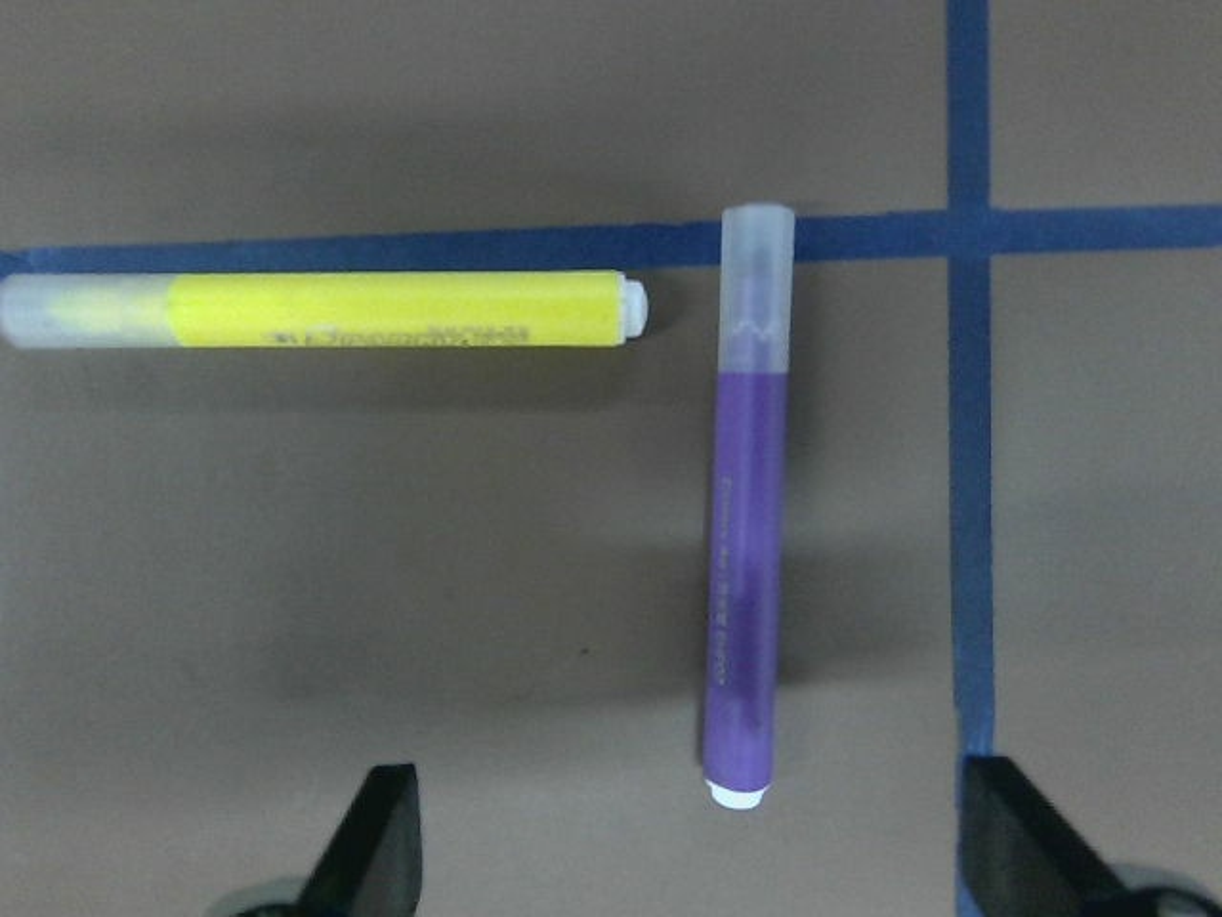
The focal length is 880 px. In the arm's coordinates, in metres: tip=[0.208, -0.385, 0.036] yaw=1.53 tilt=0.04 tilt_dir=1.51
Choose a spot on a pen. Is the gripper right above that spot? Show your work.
Pen: at (757, 230)
Going straight down, the gripper lands at: (663, 693)
Gap right in the picture ≈ 0.019 m
Gap up in the picture ≈ 0.102 m
Picture right, in the arm's axes = (cos(yaw), sin(yaw)) = (cos(1.53), sin(1.53)) = (0.041, 0.999)
Picture up, in the arm's axes = (-sin(yaw), cos(yaw)) = (-0.999, 0.041)
Move = gap right · picture right + gap up · picture up = 0.019 · (0.041, 0.999) + 0.102 · (-0.999, 0.041) = (-0.101, 0.023) m
Target = tip + move = (0.208, -0.385) + (-0.101, 0.023) = (0.107, -0.362) m
Distance to move = √((-0.101)² + 0.023²) = 0.104 m
Lined up (within 0.02 m)? 0.104 ≥ 0.02, so no
